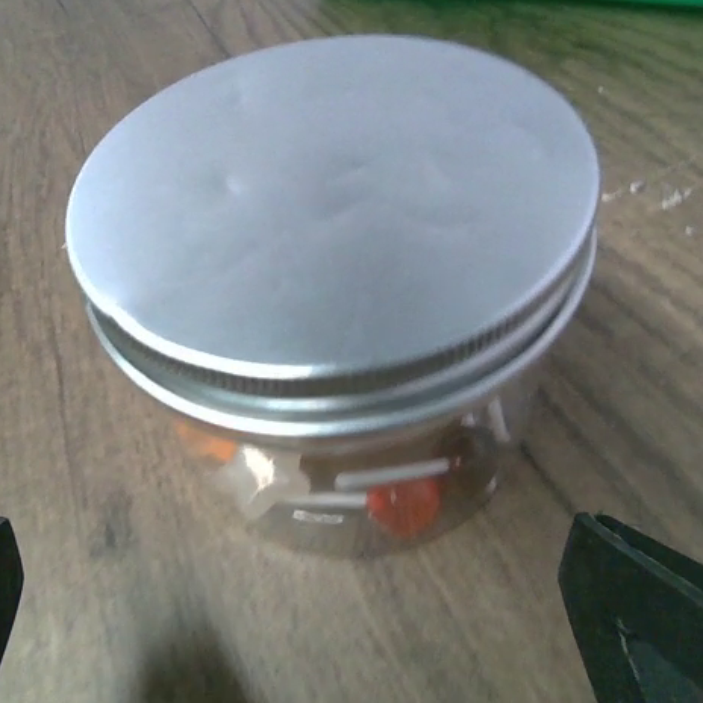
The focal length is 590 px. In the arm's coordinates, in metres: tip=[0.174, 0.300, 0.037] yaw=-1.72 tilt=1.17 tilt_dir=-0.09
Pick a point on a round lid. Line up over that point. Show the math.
Round lid: at (344, 206)
Where the gripper would land: (288, 552)
Error right in the picture ≈ 0.014 m
Error up in the picture ≈ 0.033 m
Picture right, in the arm's axes = (cos(yaw), sin(yaw)) = (cos(-1.72), sin(-1.72)) = (-0.149, -0.989)
Picture up, in the arm's axes = (-sin(yaw), cos(yaw)) = (0.989, -0.149)
Move = error right × picture right + error up × picture up = 0.014 × (-0.149, -0.989) + 0.033 × (0.989, -0.149) = (0.031, -0.019) m
New position = tip + move = (0.174, 0.300) + (0.031, -0.019) = (0.205, 0.281) m
Distance to move = √(0.031² + (-0.019)²) = 0.036 m
Lined up before the move (within 0.02 m)? 0.036 ≥ 0.02, so no
